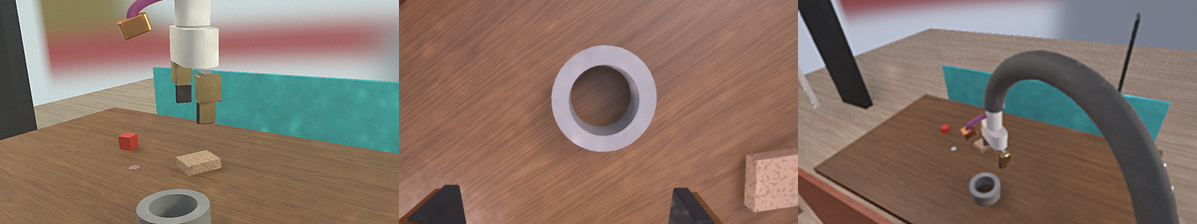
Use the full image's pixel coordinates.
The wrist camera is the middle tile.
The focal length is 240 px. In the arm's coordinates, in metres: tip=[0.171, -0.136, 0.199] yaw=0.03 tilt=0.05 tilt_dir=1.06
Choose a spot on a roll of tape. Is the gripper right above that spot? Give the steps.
Roll of tape: at (634, 112)
Going straight down, the gripper lands at: (574, 132)
Error right in the picture ~ 0.068 m
Error up in the picture ~ 0.022 m
Picture right, in the arm's axes = (cos(yaw), sin(yaw)) = (cos(0.03), sin(0.03)) = (1.000, 0.030)
Picture up, in the arm's axes = (-sin(yaw), cos(yaw)) = (-0.030, 1.000)
Move = error right * picture right + error up * picture up = 0.068 * (1.000, 0.030) + 0.022 * (-0.030, 1.000) = (0.067, 0.024) m
New position = tip + move = (0.171, -0.136) + (0.067, 0.024) = (0.238, -0.112) m
Length of the move = sqrt(0.067**2 + 0.024**2) = 0.071 m
Lined up (within 0.02 m)? 0.071 >= 0.02, so no
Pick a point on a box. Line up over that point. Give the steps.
Box: at (772, 179)
Going straight down, the gripper lands at: (574, 132)
Error right in the picture ~ 0.260 m
Error up in the picture ~ -0.069 m
Picture right, in the arm's axes = (cos(yaw), sin(yaw)) = (cos(0.03), sin(0.03)) = (1.000, 0.030)
Picture up, in the arm's axes = (-sin(yaw), cos(yaw)) = (-0.030, 1.000)
Move = error right * picture right + error up * picture up = 0.260 * (1.000, 0.030) + (-0.069) * (-0.030, 1.000) = (0.262, -0.061) m
New position = tip + move = (0.171, -0.136) + (0.262, -0.061) = (0.433, -0.197) m
Length of the move = sqrt(0.262**2 + (-0.061)**2) = 0.269 m
Lined up before the move (within 0.02 m)? 0.269 >= 0.02, so no
